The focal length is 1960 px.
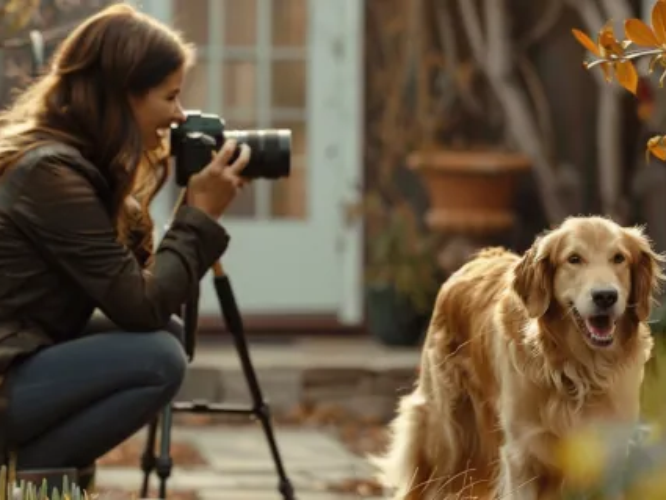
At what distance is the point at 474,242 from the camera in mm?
8754

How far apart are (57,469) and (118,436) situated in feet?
0.53

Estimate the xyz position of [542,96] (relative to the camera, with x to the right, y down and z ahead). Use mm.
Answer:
(971, -711, 9060)

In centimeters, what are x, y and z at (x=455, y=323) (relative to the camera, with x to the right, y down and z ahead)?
(27, 16, 435)

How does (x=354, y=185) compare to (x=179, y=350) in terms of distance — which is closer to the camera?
(x=179, y=350)

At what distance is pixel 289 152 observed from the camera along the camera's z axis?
4.28m

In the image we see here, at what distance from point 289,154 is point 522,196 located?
16.2ft

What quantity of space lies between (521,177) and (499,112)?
0.32 m

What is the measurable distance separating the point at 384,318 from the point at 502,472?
4.53m

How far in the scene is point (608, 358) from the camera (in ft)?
12.8

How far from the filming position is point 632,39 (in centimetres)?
307

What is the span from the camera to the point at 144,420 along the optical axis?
162 inches

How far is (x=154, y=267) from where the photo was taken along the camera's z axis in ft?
13.4

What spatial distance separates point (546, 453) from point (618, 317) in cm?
32

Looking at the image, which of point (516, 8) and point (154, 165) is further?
point (516, 8)

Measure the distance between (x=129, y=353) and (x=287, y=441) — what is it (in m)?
2.79

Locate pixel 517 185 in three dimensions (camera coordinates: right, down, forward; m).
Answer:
(0.86, -0.30, 9.12)

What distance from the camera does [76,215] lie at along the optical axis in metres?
3.93

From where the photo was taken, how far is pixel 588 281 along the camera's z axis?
3.76 metres

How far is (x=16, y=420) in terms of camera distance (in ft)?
13.0

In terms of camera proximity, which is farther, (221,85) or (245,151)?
(221,85)
